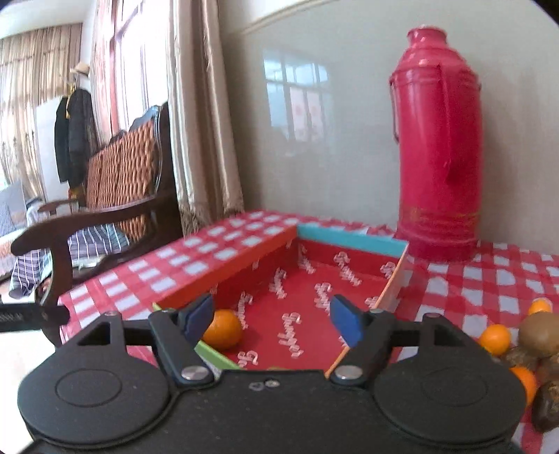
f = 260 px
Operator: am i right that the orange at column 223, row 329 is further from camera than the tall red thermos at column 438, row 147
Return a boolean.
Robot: False
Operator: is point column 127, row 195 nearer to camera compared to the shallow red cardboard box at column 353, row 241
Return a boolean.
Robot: False
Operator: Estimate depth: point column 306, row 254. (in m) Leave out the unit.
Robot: 0.399
